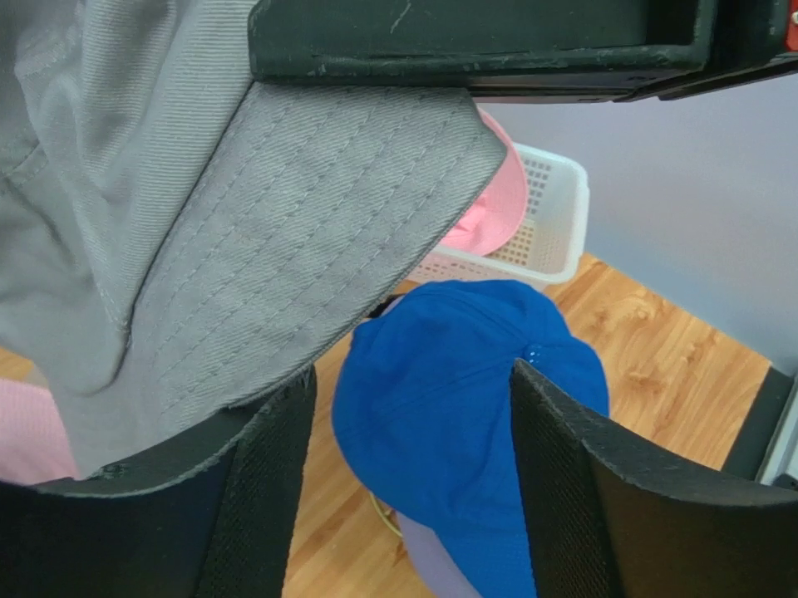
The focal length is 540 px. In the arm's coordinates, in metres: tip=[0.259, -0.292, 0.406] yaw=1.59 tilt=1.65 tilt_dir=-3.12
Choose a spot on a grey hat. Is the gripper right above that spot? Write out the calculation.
Grey hat: at (171, 213)
Going straight down, the gripper lands at: (411, 372)
Offset right in the picture ≈ -0.057 m
Offset up in the picture ≈ 0.005 m
Picture right, in the arm's axes = (cos(yaw), sin(yaw)) = (cos(1.59), sin(1.59)) = (-0.019, 1.000)
Picture up, in the arm's axes = (-sin(yaw), cos(yaw)) = (-1.000, -0.019)
Move = offset right * picture right + offset up * picture up = -0.057 * (-0.019, 1.000) + 0.005 * (-1.000, -0.019) = (-0.004, -0.057) m
Goal = tip + move = (0.259, -0.292) + (-0.004, -0.057) = (0.255, -0.349) m
Length of the move = sqrt((-0.004)^2 + (-0.057)^2) = 0.057 m
Lined up (within 0.02 m)? 0.057 >= 0.02, so no
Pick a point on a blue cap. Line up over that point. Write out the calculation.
Blue cap: at (423, 387)
Going straight down, the gripper lands at: (411, 372)
Offset right in the picture ≈ 0.021 m
Offset up in the picture ≈ 0.107 m (measured in the arm's xy plane; from this camera angle, the point appears below the landing spot)
Picture right, in the arm's axes = (cos(yaw), sin(yaw)) = (cos(1.59), sin(1.59)) = (-0.019, 1.000)
Picture up, in the arm's axes = (-sin(yaw), cos(yaw)) = (-1.000, -0.019)
Move = offset right * picture right + offset up * picture up = 0.021 * (-0.019, 1.000) + 0.107 * (-1.000, -0.019) = (-0.107, 0.019) m
Goal = tip + move = (0.259, -0.292) + (-0.107, 0.019) = (0.152, -0.273) m
Length of the move = sqrt((-0.107)^2 + 0.019^2) = 0.109 m
Lined up before moving (within 0.02 m)? 0.109 >= 0.02, so no
